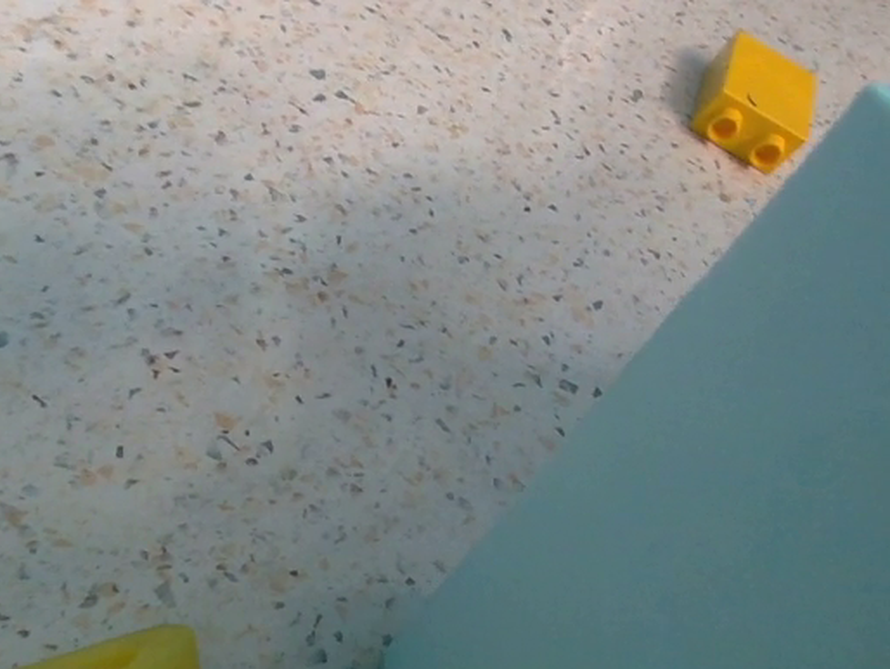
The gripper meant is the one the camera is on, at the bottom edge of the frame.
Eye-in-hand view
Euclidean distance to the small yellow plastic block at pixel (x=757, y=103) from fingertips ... 213 millimetres
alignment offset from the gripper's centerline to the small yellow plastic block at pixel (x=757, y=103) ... right 121 millimetres, up 65 millimetres
